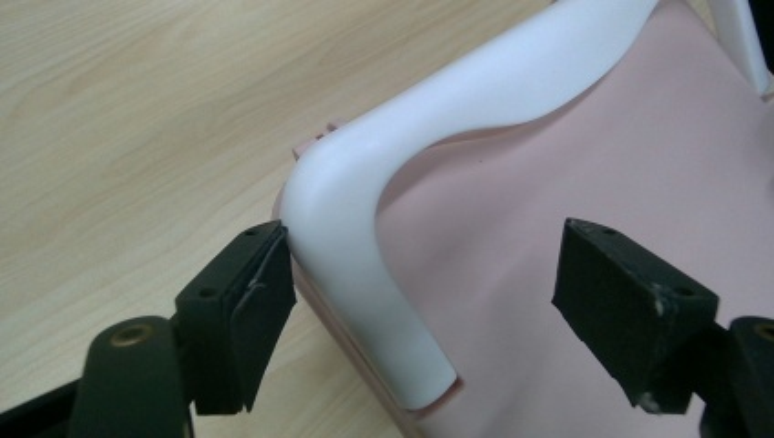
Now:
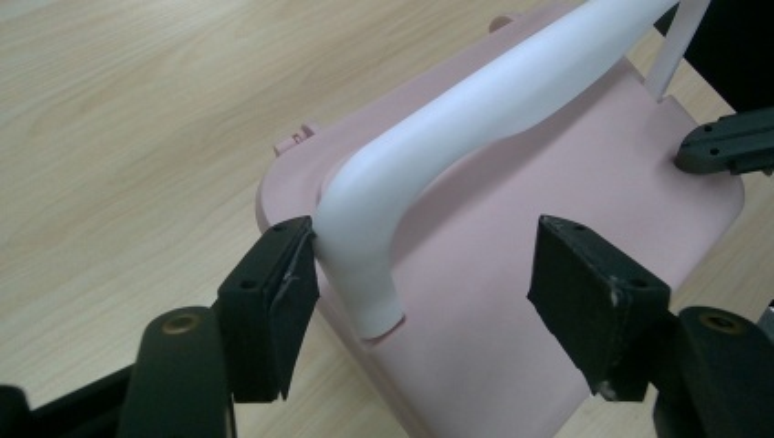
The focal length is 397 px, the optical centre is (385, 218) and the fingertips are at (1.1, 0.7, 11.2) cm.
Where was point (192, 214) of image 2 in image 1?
[195, 212]
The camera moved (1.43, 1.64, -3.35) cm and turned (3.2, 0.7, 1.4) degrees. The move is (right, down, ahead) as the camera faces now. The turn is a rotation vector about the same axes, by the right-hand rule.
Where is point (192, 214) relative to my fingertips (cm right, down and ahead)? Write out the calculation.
Same point in image 1: (195, 212)
Lens distortion: small
Corrected for the turn = (195, 212) rotated by (-3.2, -0.7, -1.4) degrees = (189, 239)
Shift in y = 239 - 214 = 25 px
Pixels from centre = 239 - 218 = 21 px
Depth = (focal length * move down - pixels from centre * move ahead) / shift = (397 * 1.64 - 21 * (-3.35)) / 25 = (651.08 - (-70.35)) / 25 = 721.43 / 25 = 28.9 cm
Right of the camera = (x - centre x) * depth / focal length = (192 - 385) * 28.9 / 397 = -14.0 cm
Down from the camera = (y - centre y) * depth / focal length = (214 - 218) * 28.9 / 397 = -0.3 cm
From the fingertips = (right, down, depth) - fingertips = (-14.0, -0.3, 28.9) - (1.1, 0.7, 11.2) = (-15.1, -1.0, 17.7) cm
Would the fingertips close on that exact spot? no
